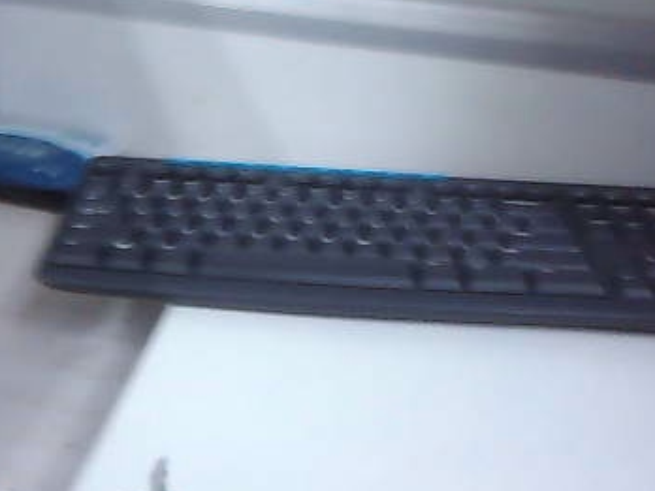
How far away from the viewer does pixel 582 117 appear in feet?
1.982

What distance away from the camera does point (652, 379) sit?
0.428 metres

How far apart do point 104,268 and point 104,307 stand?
0.311 feet

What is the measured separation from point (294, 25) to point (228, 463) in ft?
1.151

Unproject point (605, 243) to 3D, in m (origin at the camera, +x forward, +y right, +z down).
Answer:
(0.488, 0.151, -0.002)

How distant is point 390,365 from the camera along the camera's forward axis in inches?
16.32

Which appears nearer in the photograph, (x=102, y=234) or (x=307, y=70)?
(x=102, y=234)

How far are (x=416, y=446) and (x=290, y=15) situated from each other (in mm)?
342

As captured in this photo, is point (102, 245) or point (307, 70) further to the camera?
point (307, 70)

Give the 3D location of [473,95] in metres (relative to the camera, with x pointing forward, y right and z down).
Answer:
(0.607, 0.102, -0.106)

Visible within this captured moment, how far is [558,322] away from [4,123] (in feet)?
1.510

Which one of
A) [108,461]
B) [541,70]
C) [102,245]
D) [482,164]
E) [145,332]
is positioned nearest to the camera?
[108,461]

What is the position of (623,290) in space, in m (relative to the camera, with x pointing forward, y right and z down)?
(0.450, 0.147, 0.022)

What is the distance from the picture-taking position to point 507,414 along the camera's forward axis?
1.295 feet

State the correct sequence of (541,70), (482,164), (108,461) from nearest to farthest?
(108,461) → (541,70) → (482,164)

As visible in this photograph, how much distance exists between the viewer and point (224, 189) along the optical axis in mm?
507

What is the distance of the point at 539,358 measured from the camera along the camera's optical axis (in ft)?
1.420

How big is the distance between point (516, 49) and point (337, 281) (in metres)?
0.246

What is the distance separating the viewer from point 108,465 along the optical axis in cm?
34.1

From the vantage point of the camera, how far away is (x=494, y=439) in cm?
38.0

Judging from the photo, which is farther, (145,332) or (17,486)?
(145,332)

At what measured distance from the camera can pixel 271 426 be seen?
14.57 inches

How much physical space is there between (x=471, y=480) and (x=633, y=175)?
1.103ft
